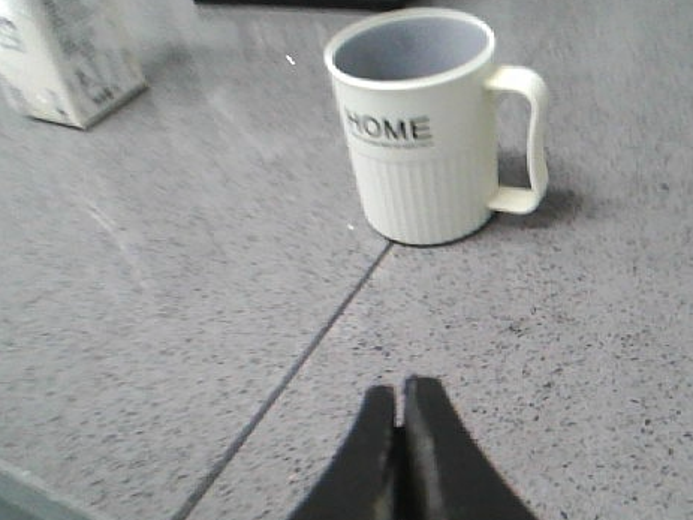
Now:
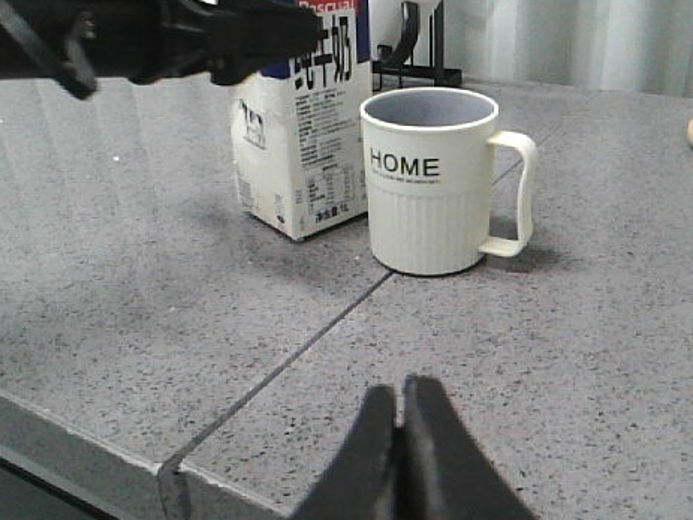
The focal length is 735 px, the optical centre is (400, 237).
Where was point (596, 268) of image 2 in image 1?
[626, 213]
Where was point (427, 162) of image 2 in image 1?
[415, 123]
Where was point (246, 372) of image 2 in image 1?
[239, 401]
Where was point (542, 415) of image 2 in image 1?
[580, 431]
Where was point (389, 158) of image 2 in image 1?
[370, 121]
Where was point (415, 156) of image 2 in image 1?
[400, 118]
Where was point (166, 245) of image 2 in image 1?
[138, 230]
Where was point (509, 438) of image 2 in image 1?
[544, 466]
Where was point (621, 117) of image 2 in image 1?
out of view
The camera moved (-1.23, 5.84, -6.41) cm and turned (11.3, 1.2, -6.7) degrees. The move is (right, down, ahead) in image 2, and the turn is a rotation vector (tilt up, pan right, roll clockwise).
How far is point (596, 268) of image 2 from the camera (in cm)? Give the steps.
In image 1: (626, 213)
Lens distortion: small
Without the rotation = (626, 213) rotated by (-11.3, -1.2, 6.7) degrees = (606, 385)
Shift in y = 385 - 268 = 117 px
Pixels from centre = 385 - 237 = 148 px
Depth = (focal length · move down - pixels from centre · move ahead) / shift = (735 · 5.84 - 148 · (-6.41)) / 117 = (4292.4 - (-948.68)) / 117 = 5241.08 / 117 = 44.8 cm
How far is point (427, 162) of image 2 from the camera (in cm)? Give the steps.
In image 1: (415, 123)
Lens distortion: small
Without the rotation = (415, 123) rotated by (-11.3, -1.2, 6.7) degrees = (404, 270)
Shift in y = 270 - 162 = 108 px
Pixels from centre = 270 - 237 = 33 px
Depth = (focal length · move down - pixels from centre · move ahead) / shift = (735 · 5.84 - 33 · (-6.41)) / 108 = (4292.4 - (-211.53)) / 108 = 4503.93 / 108 = 41.7 cm
